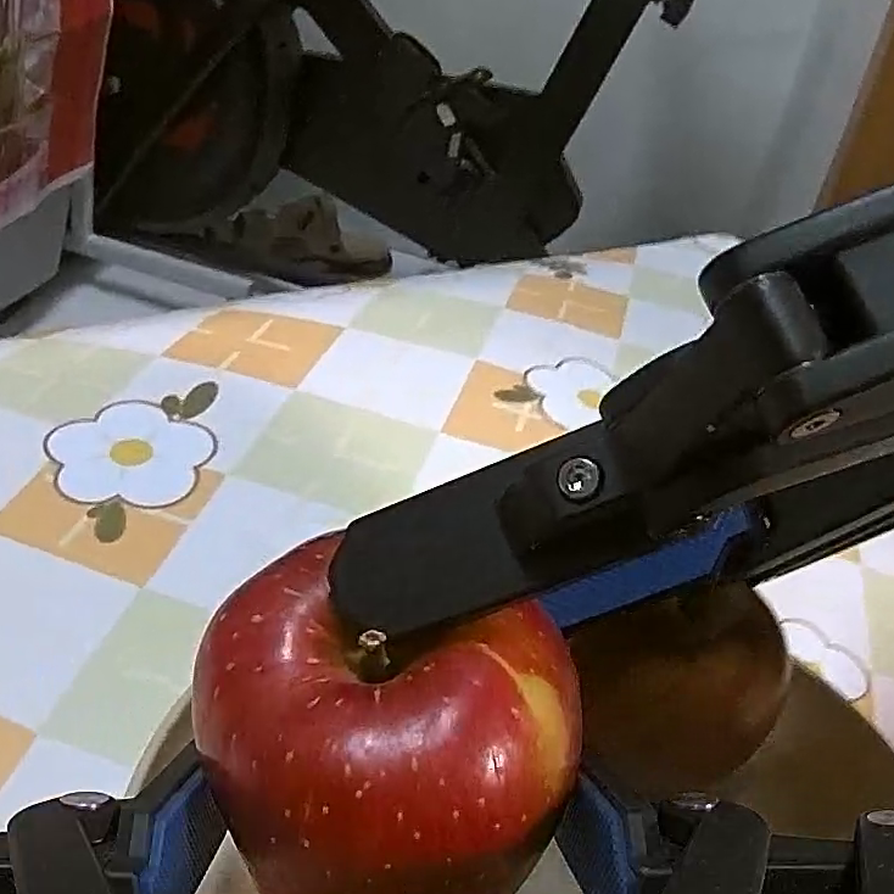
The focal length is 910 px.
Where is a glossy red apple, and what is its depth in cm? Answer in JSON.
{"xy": [394, 756], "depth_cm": 10.7}
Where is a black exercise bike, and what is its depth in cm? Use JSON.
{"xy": [406, 87], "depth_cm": 99.1}
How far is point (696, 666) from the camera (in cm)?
17.6
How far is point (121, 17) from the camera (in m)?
1.10
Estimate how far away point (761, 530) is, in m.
0.16
